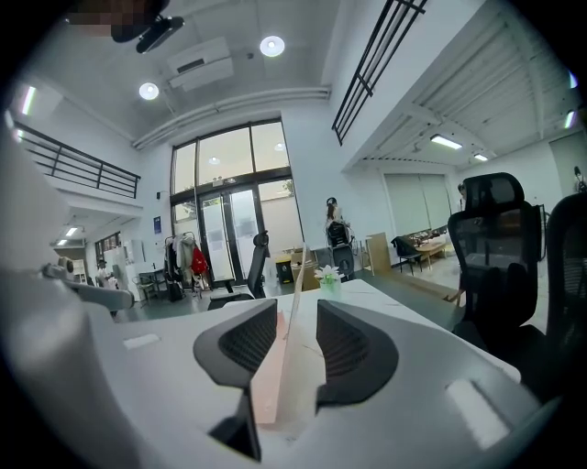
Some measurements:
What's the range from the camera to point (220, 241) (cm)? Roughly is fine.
310

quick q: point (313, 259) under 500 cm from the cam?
yes

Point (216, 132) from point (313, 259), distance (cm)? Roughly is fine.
429

